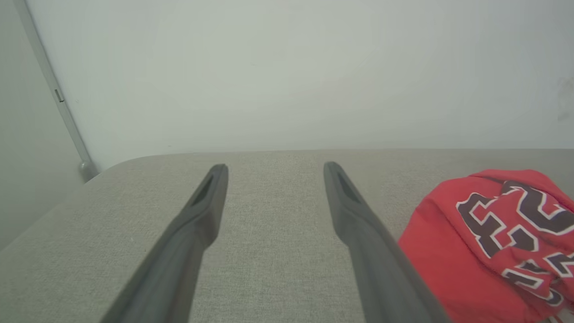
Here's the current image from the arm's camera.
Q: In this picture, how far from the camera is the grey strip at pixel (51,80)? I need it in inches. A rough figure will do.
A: 25 in.
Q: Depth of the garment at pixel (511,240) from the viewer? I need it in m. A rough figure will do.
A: 0.20 m.
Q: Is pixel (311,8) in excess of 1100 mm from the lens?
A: No.
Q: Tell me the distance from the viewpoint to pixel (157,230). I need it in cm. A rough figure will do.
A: 31 cm.
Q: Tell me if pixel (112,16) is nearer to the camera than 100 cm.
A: Yes.
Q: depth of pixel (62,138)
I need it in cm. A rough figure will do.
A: 67 cm.
